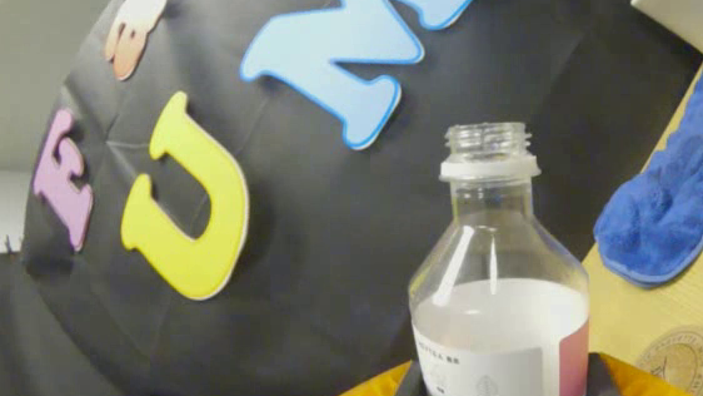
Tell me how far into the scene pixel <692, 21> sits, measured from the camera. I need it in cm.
About 35.8 cm.
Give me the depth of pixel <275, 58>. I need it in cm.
About 64.3 cm.
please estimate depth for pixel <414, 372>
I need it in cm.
About 12.8 cm.
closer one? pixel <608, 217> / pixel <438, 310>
Pixel <438, 310>.
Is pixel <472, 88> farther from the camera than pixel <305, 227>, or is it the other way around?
Pixel <305, 227>.
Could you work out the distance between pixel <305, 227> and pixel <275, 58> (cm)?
About 32.1 cm.
